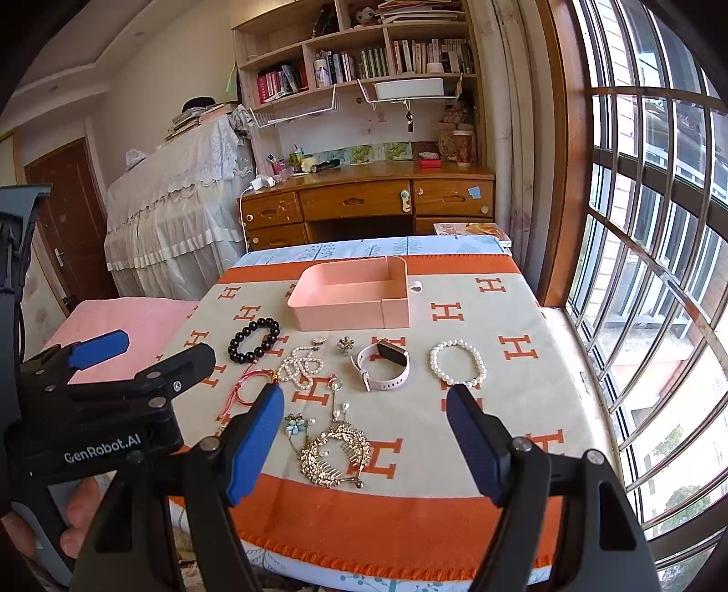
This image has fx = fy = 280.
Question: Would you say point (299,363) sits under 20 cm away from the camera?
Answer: No

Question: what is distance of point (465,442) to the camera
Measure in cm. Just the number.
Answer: 9.2

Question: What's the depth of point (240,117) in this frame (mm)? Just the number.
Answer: 1077

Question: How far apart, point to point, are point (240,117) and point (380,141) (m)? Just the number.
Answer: 0.798

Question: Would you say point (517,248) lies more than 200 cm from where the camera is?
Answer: No

